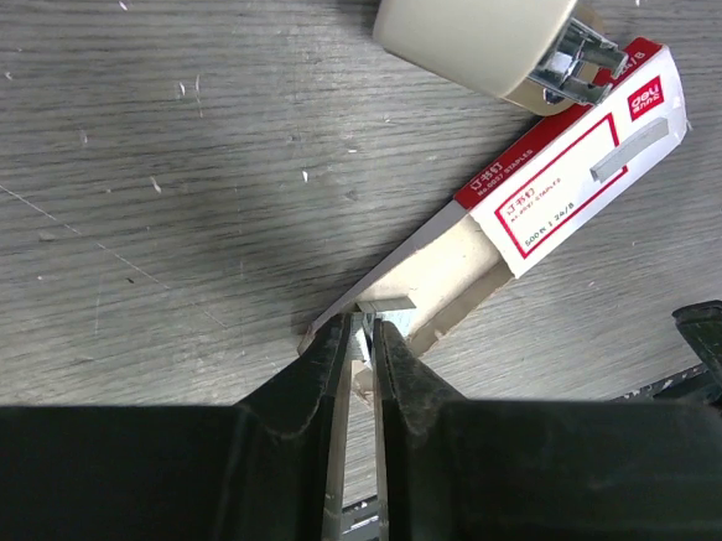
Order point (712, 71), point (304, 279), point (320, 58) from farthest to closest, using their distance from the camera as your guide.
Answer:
point (712, 71), point (304, 279), point (320, 58)

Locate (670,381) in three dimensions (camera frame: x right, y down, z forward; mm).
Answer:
(207, 74, 319)

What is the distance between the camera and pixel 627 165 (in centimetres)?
15.0

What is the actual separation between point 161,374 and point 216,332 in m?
0.02

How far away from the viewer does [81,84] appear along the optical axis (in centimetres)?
9.1

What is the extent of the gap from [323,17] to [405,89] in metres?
0.03

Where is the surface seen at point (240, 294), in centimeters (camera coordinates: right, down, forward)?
(-3.3, 0.6, 13.3)

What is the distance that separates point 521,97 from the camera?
126mm

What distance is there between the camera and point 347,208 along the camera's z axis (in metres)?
0.13

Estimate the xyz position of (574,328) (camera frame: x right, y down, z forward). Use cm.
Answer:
(9.8, 2.7, 22.2)

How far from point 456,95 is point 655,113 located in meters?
0.06

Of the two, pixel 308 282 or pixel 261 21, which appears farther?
pixel 308 282

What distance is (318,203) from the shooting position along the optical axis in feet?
0.42

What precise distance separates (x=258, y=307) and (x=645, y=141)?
12.7cm

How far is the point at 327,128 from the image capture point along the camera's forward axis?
11.6cm

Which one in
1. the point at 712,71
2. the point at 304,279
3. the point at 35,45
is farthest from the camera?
the point at 712,71

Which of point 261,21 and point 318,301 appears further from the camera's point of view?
point 318,301

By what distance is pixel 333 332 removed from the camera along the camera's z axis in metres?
0.13

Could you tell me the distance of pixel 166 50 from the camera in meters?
0.09

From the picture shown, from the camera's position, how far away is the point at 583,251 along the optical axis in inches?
7.51

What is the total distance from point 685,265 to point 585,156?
0.14 meters

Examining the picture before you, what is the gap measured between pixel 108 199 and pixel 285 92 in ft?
0.15

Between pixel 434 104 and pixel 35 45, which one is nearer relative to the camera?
pixel 35 45
